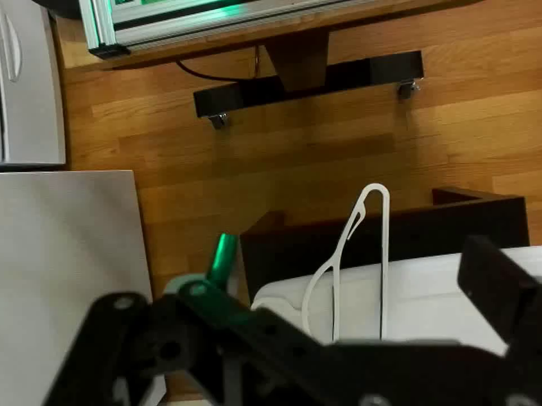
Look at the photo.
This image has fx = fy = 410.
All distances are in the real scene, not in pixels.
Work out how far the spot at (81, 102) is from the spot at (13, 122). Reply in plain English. That's roughly 0.288 meters.
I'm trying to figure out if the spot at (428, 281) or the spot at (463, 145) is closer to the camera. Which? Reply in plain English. The spot at (428, 281).
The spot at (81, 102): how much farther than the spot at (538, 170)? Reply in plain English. 0.198 meters more distance.
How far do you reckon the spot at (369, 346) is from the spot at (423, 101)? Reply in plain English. 1.215 meters or so.
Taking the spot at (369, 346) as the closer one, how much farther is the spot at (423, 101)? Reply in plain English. It's 1.095 meters farther away.
